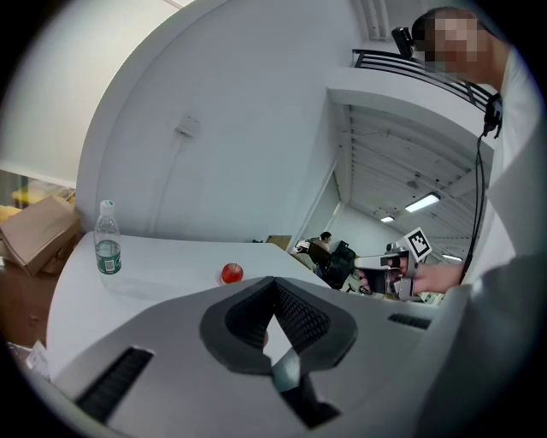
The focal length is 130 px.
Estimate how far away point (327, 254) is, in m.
2.249
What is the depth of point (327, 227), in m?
4.714
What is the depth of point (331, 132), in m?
1.411
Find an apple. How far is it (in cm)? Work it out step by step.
Pixel: (232, 272)
Edges: (221, 273), (243, 273)
Size in pixels = 243 - 221 = 22 px
Real size ≈ 7.6 cm
Depth = focal length · real size / size in pixels = 130 · 7.6 / 22 = 44.9 cm
